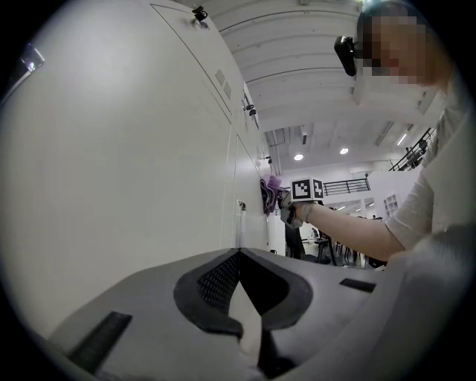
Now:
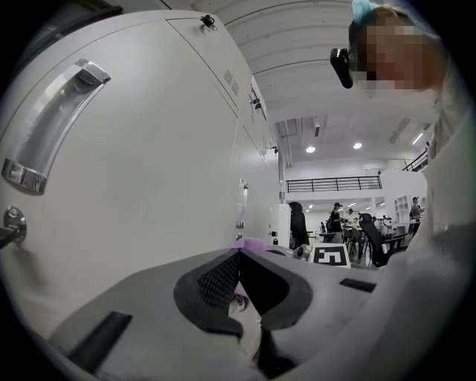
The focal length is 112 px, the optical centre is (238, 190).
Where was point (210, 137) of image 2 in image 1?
[196, 148]
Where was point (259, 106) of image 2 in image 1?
[253, 113]
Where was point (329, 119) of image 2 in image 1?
[316, 127]
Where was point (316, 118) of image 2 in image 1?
[303, 127]
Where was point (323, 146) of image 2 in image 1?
[311, 154]
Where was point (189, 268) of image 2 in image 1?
on the gripper
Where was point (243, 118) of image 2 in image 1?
[237, 125]
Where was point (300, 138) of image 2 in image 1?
[288, 147]
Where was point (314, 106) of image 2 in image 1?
[303, 115]
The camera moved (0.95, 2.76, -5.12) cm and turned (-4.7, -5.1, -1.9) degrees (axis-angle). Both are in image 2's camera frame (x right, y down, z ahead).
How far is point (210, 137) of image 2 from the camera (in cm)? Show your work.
In image 1: (196, 148)
Lens distortion: small
Without the rotation = (196, 148) rotated by (4.7, 5.1, 1.9) degrees = (207, 137)
Shift in x = 207 − 210 = -3 px, too small to triangulate
Depth by eye ≈ 16.3 cm
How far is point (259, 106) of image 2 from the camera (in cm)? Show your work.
In image 1: (253, 113)
Lens distortion: too large to triangulate
Depth by eye ≈ 32.7 cm
